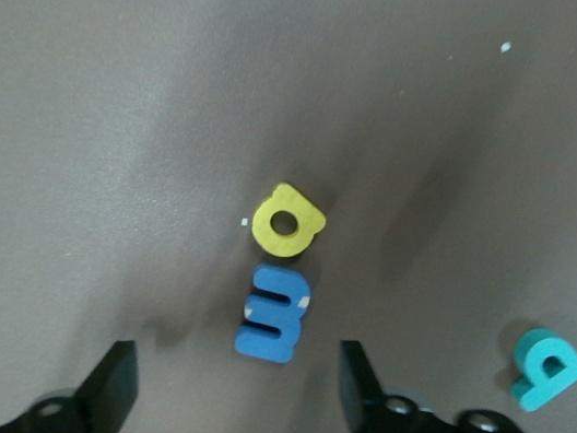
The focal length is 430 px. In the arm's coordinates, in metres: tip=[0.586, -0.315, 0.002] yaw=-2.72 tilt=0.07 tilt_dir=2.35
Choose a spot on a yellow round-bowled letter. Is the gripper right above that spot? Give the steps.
Yellow round-bowled letter: at (287, 221)
Spot straight below the gripper: (238, 347)
Error right in the image: about 0.021 m
Error up in the image: about 0.050 m
Image right, in the arm's axes = (cos(yaw), sin(yaw)) = (cos(-2.72), sin(-2.72)) = (-0.912, -0.409)
Image up, in the arm's axes = (-sin(yaw), cos(yaw)) = (0.409, -0.912)
Move = error right * image right + error up * image up = 0.021 * (-0.912, -0.409) + 0.050 * (0.409, -0.912) = (0.001, -0.054) m
Target = tip + move = (0.586, -0.315) + (0.001, -0.054) = (0.587, -0.369) m
Length of the move = sqrt(0.001^2 + (-0.054)^2) = 0.054 m
Lined up (within 0.02 m)? 0.054 >= 0.02, so no
